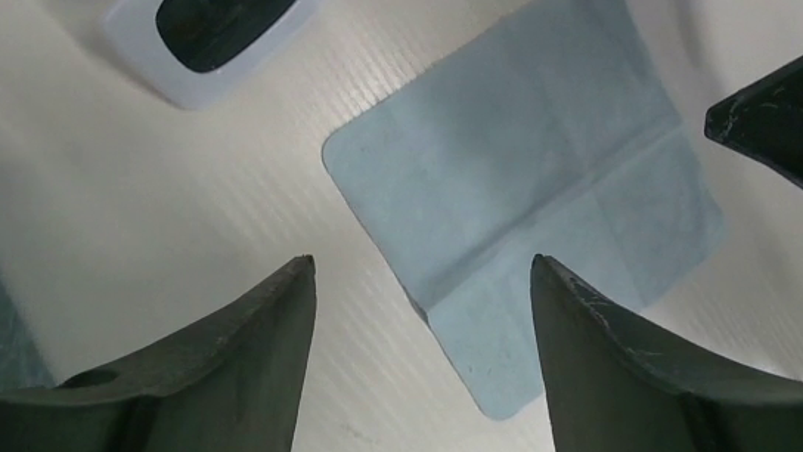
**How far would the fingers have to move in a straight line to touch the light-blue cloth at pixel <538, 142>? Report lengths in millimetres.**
Roughly 95 millimetres.

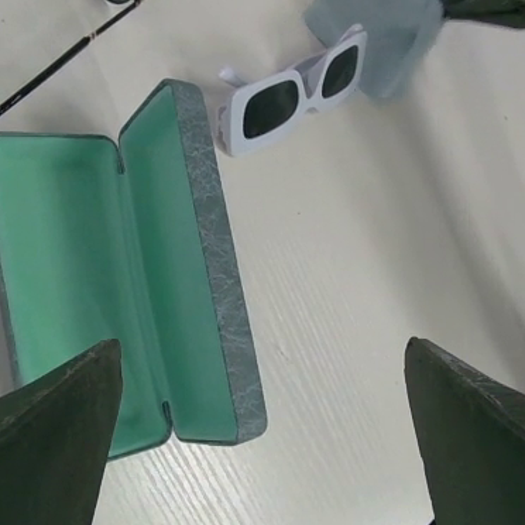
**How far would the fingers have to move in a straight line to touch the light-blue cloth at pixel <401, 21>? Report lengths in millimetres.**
Roughly 409 millimetres.

